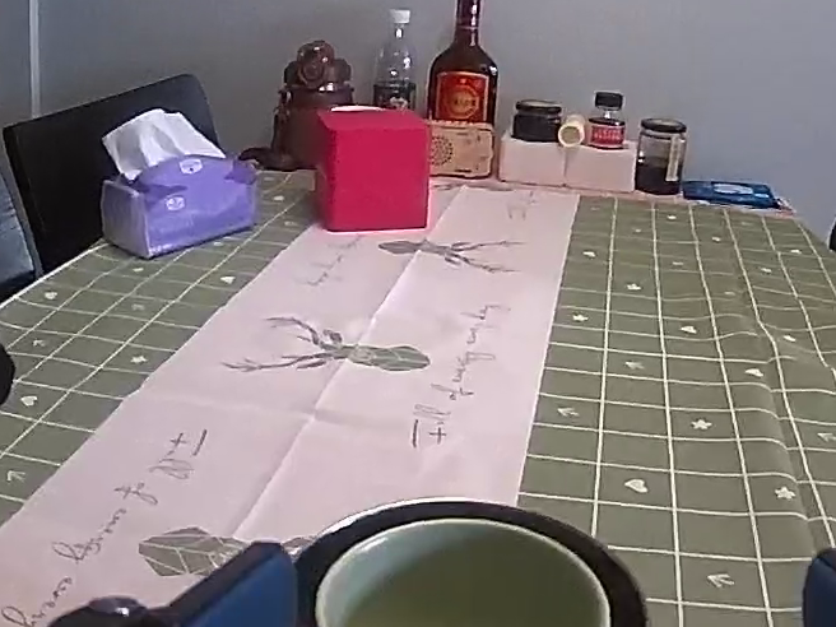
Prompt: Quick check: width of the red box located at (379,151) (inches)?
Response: About 5.1 inches, judging by the image.

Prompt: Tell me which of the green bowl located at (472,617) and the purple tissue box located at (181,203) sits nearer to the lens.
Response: The green bowl sits closer.

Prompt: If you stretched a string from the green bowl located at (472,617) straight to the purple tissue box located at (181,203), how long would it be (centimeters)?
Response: Roughly 75.1 centimeters in a straight line.

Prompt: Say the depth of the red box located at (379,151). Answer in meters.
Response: Roughly 1.056 meters.

